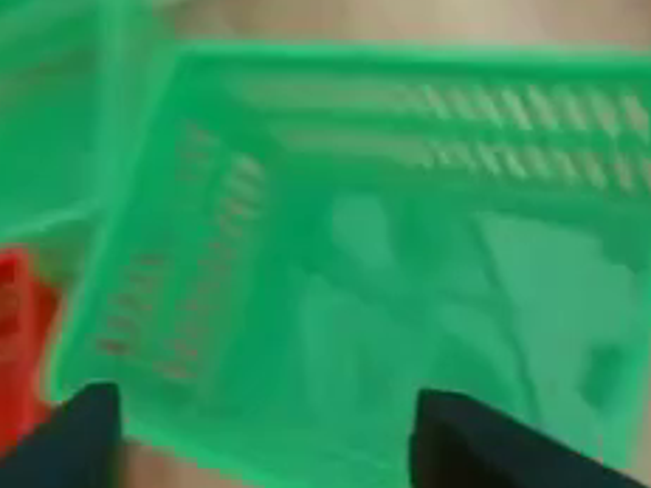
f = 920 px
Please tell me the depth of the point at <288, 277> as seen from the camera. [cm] The point at <288, 277> has a depth from the camera of 28.8 centimeters.
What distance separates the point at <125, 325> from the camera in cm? Looking through the camera, the point at <125, 325> is about 25.9 centimeters away.
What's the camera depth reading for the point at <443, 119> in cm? The photo places the point at <443, 119> at a depth of 24.9 centimeters.
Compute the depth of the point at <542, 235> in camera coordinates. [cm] The point at <542, 235> is at a depth of 25.6 centimeters.
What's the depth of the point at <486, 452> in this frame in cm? Along the camera's viewing axis, the point at <486, 452> is 8.8 centimeters out.
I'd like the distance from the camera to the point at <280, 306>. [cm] The z-distance from the camera to the point at <280, 306> is 28.6 centimeters.
